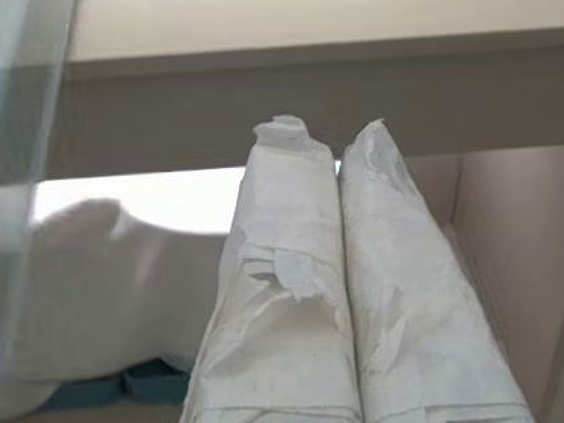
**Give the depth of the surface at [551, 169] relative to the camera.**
Its depth is about 80.7 cm.

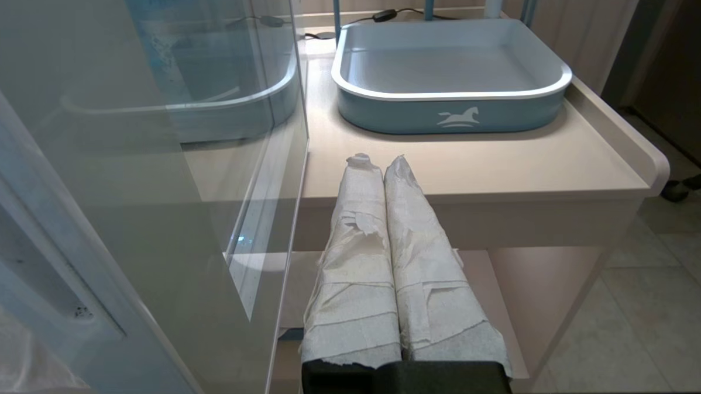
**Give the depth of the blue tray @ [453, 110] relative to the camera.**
Its depth is about 51.2 cm.

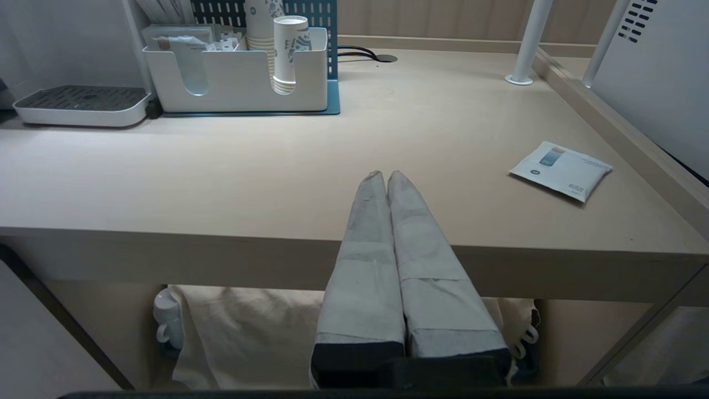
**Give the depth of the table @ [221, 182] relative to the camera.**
Its depth is about 46.5 cm.

